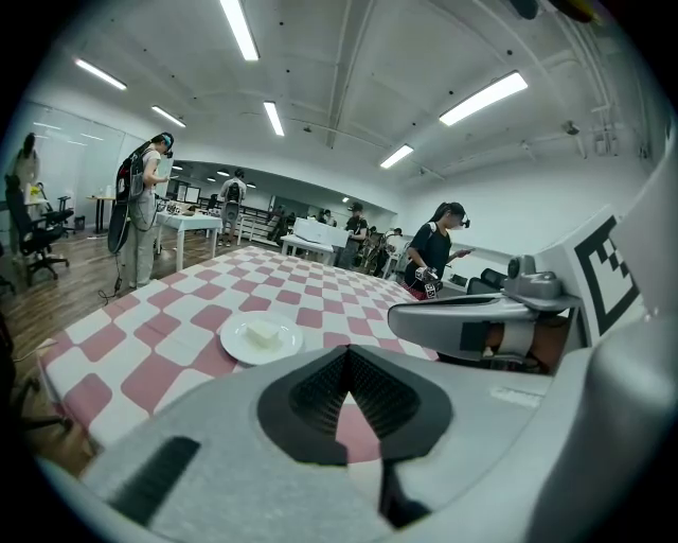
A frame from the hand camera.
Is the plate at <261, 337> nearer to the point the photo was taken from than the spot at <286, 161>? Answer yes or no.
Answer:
Yes
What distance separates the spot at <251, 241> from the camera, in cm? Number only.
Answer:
410.7
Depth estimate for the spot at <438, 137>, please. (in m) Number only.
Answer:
2.236
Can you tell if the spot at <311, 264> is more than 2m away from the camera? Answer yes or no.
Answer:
No
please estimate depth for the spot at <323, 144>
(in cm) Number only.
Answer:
381.0
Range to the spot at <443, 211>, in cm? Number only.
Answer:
123.2
